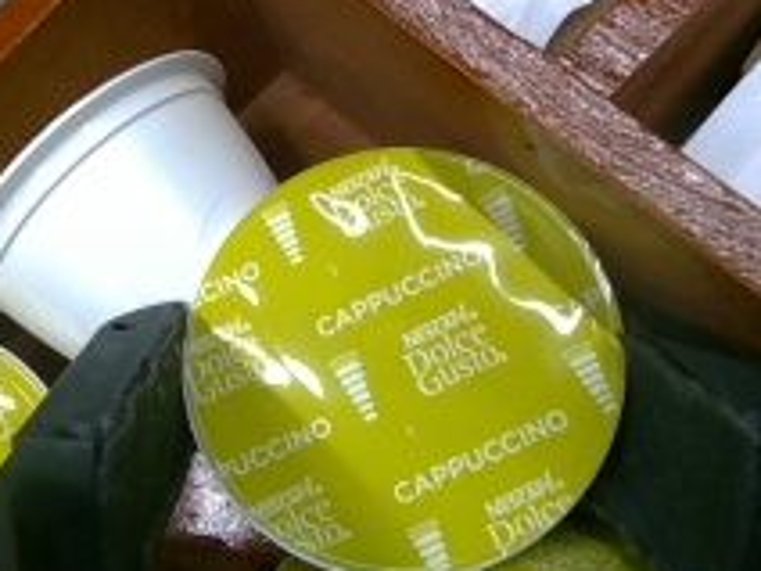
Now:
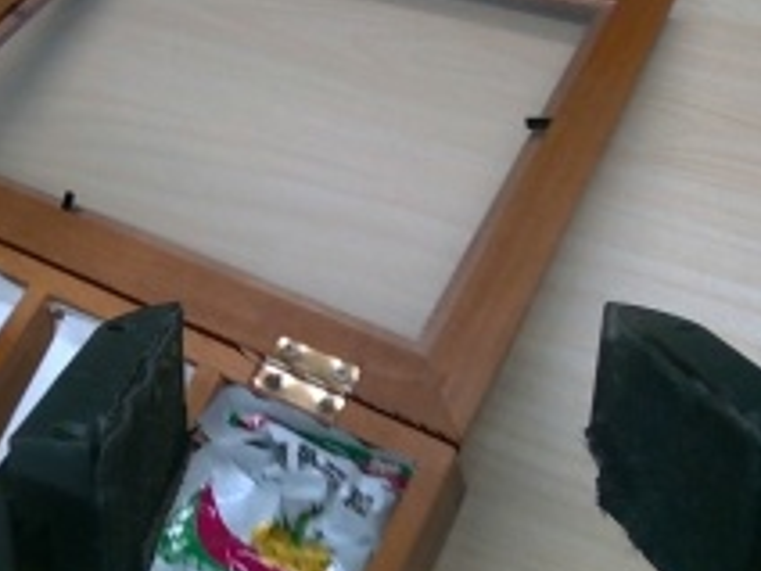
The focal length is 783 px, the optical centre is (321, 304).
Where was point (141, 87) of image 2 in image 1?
out of view
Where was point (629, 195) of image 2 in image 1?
out of view
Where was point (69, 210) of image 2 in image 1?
out of view
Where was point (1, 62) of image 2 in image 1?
out of view
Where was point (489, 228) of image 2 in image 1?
out of view
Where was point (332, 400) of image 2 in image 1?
out of view
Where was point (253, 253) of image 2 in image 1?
out of view
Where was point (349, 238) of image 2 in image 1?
out of view
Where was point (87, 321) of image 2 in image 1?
out of view
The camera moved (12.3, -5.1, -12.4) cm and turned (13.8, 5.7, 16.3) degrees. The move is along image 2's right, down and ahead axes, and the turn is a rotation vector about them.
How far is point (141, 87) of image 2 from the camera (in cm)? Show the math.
In image 1: out of view, so can't triangulate
Depth ~ 32.6 cm
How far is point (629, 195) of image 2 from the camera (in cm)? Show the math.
In image 1: out of view, so can't triangulate
Depth ~ 25.8 cm
